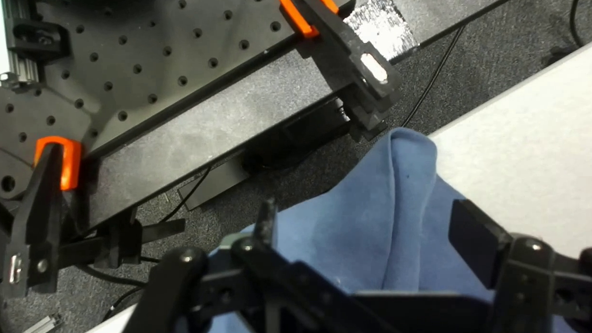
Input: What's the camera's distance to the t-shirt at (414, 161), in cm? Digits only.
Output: 21.3
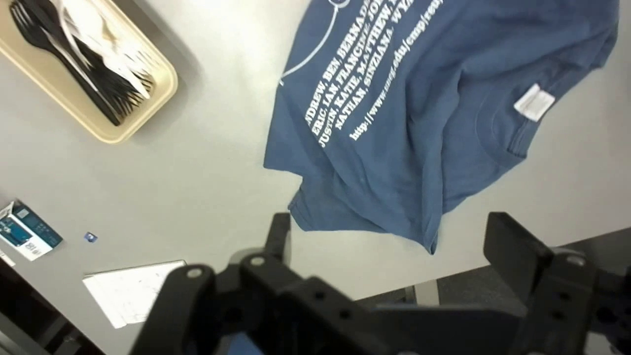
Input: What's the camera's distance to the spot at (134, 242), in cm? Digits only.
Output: 62.0
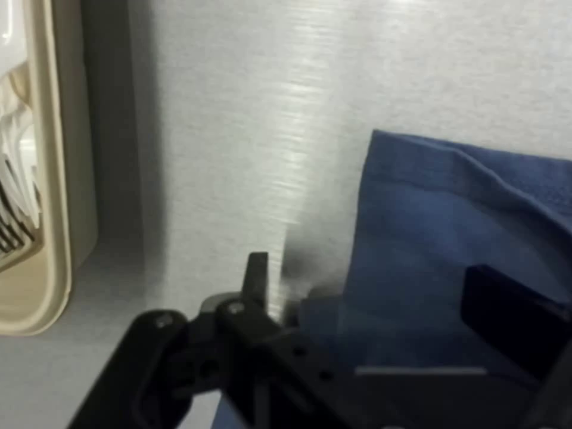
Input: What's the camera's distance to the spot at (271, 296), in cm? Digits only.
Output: 18.6
